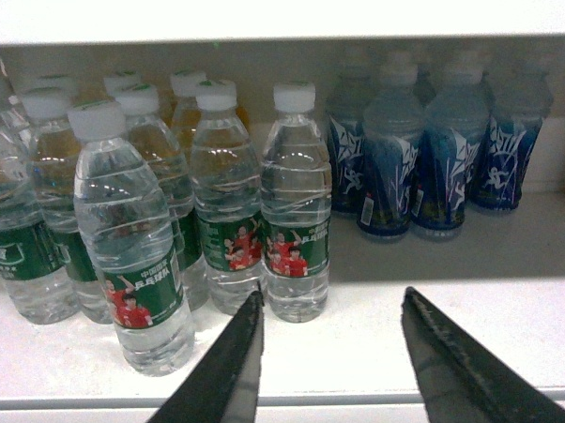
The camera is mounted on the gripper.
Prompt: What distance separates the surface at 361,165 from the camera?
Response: Roughly 0.497 m

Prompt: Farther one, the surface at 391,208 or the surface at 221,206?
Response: The surface at 391,208

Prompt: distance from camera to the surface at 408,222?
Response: Roughly 0.477 m

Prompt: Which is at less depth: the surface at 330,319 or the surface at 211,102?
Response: The surface at 211,102

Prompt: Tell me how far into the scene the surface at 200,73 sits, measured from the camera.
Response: Roughly 0.345 m

